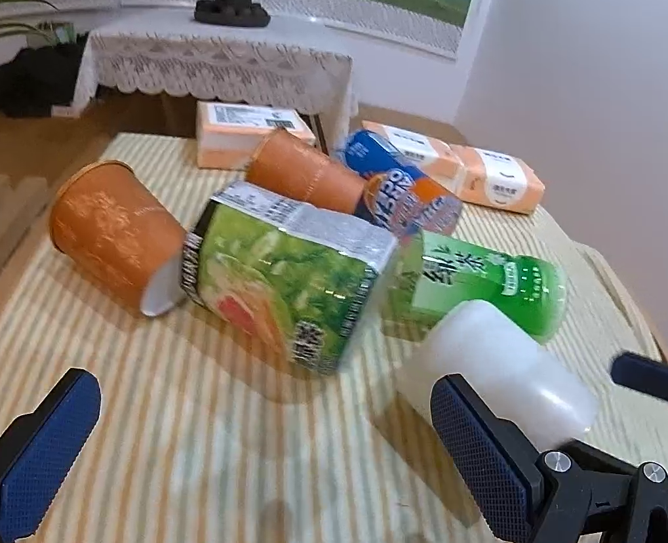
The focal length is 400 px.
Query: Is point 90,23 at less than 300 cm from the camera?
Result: Yes.
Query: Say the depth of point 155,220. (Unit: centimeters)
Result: Approximately 21.3 cm.
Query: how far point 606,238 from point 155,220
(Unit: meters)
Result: Approximately 1.178 m.
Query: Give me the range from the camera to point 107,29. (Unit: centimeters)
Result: Approximately 83.9 cm.
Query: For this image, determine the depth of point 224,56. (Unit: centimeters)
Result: Approximately 91.6 cm.
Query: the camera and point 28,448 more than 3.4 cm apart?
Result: Yes.
